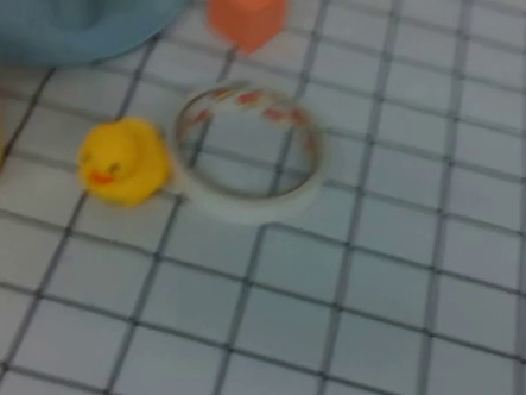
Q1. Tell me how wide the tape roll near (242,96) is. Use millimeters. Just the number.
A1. 90

